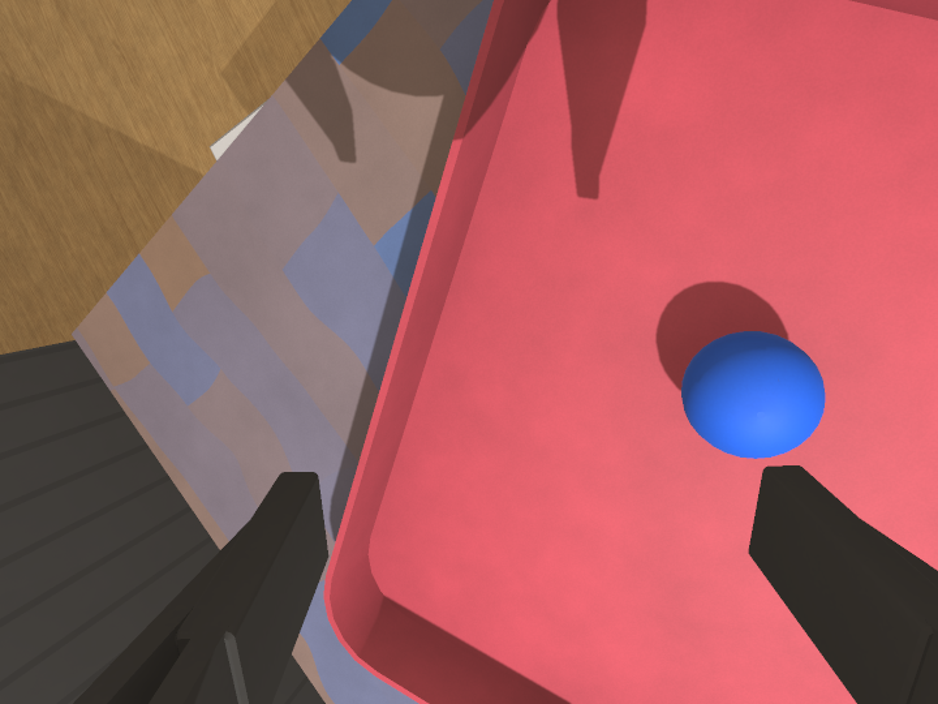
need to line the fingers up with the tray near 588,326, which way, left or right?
Right
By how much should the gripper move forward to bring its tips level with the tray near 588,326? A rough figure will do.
13 cm
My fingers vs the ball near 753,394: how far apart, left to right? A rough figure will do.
Right by 7 cm
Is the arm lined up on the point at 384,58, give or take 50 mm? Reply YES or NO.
NO
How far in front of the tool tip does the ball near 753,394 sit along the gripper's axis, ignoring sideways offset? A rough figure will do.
7 cm
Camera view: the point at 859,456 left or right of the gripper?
Right
